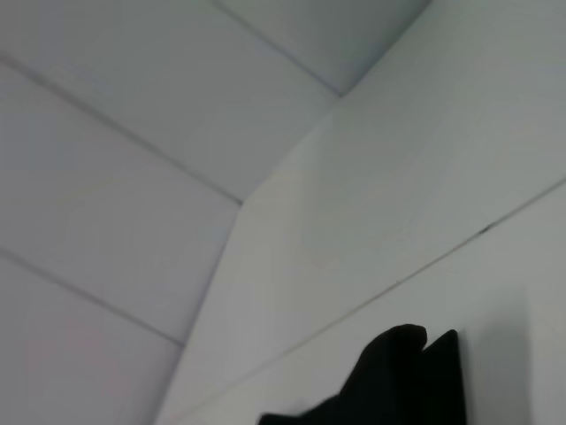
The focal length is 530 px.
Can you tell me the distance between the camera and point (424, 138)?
0.65 metres

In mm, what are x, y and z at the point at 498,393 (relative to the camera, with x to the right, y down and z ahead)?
(134, 114, 344)

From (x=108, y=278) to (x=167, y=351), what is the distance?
0.18 m

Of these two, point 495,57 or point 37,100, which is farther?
point 37,100

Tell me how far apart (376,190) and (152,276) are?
0.59 metres

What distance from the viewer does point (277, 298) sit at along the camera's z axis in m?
0.77

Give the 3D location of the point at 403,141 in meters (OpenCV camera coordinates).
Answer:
(0.150, -0.095, 0.698)

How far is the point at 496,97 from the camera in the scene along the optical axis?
0.56m

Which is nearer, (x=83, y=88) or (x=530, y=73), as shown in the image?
(x=530, y=73)

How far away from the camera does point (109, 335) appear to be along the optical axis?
1.00m

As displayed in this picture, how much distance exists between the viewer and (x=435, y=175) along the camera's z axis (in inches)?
22.62

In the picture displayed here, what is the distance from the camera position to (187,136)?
117.8 centimetres

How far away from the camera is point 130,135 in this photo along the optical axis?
1.18 m

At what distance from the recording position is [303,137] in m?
1.15

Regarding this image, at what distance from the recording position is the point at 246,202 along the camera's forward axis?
50.70 inches

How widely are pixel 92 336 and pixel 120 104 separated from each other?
0.48m

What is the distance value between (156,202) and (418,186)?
72.0cm

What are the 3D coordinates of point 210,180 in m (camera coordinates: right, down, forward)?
(-0.182, -0.080, 1.260)

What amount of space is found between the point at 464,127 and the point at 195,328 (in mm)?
688

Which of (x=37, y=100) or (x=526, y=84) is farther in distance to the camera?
(x=37, y=100)

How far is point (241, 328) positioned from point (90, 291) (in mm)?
353

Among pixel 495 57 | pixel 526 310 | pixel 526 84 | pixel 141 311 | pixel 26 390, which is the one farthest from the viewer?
pixel 141 311

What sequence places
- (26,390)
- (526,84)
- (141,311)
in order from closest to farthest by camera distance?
(526,84), (26,390), (141,311)
